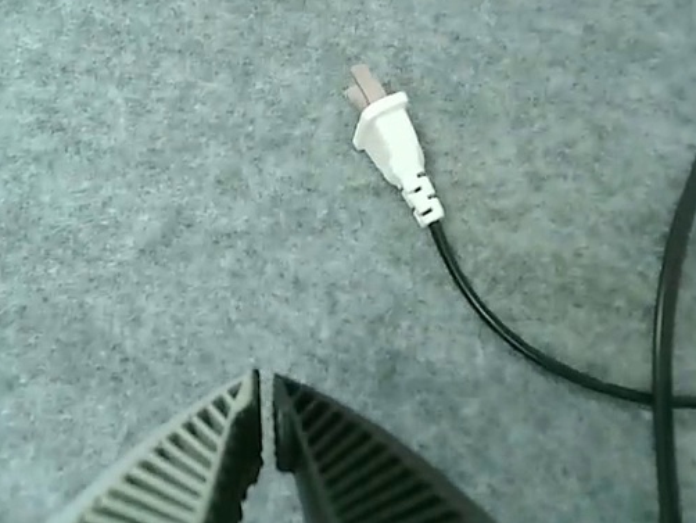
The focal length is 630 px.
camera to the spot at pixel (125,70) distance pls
8.1 in.
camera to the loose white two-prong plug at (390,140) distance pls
7.8 in.
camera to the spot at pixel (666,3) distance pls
9.1 in.
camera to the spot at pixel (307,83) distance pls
8.3 in.
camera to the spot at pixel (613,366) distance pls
8.0 in.
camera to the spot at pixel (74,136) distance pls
7.8 in.
